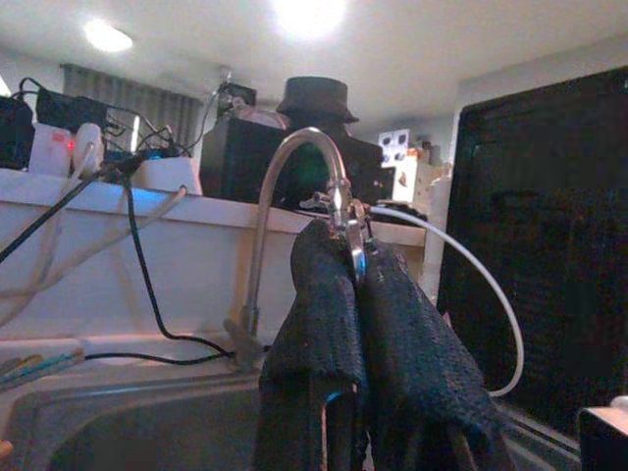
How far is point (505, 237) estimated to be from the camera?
0.553 m

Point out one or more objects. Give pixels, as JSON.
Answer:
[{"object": "tap", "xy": [340, 201]}]

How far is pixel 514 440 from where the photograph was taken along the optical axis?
46.1 centimetres

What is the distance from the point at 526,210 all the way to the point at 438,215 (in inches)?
5.78

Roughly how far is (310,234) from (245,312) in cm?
47.3

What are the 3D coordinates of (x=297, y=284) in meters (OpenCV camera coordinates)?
(-0.004, 0.009, 0.078)

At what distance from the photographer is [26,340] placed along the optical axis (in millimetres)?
437

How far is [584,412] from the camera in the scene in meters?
0.132

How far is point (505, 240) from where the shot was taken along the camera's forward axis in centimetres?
55.2

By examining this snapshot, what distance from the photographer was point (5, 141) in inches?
18.40

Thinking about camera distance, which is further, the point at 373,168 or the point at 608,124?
the point at 373,168

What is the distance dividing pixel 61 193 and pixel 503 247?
22.41 inches

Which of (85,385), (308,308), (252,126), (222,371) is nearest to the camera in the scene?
(308,308)

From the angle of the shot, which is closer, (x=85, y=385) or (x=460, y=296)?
(x=85, y=385)

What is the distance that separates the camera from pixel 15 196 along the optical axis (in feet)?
1.396

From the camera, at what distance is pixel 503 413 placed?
1.686 ft

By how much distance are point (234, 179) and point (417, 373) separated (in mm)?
641

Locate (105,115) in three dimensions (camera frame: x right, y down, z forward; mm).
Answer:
(-276, -158, 512)
